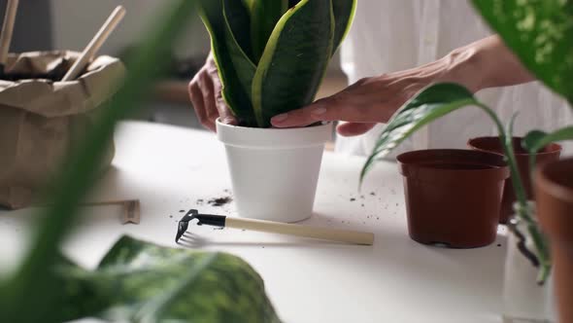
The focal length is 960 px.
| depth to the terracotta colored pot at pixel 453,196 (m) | 0.887 |
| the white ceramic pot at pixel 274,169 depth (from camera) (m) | 0.966 |
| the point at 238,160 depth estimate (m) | 0.974 |
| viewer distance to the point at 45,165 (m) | 1.052 |
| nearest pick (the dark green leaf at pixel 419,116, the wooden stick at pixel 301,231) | dark green leaf |
